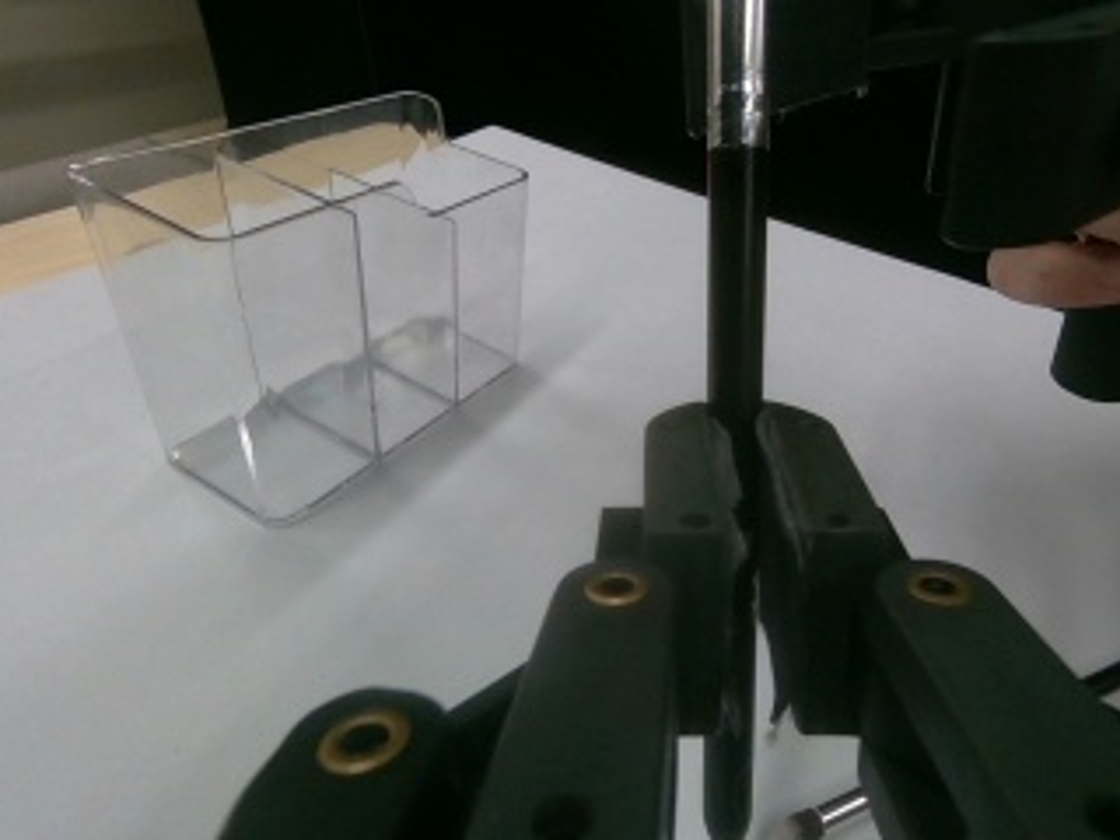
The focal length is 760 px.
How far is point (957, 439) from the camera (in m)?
0.341
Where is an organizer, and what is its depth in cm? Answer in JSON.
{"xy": [309, 236], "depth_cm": 20.1}
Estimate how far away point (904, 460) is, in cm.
32.3
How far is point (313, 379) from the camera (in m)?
0.226
